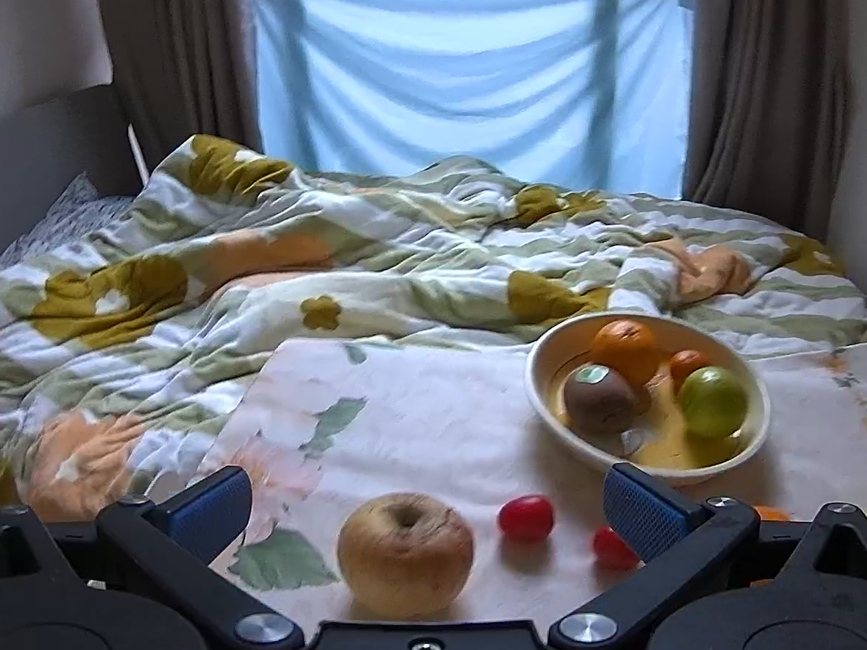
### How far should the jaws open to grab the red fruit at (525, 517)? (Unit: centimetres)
3.4

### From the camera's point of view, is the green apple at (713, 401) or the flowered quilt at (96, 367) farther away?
flowered quilt

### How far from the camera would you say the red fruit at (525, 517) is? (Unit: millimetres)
311

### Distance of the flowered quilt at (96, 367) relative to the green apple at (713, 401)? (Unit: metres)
0.856

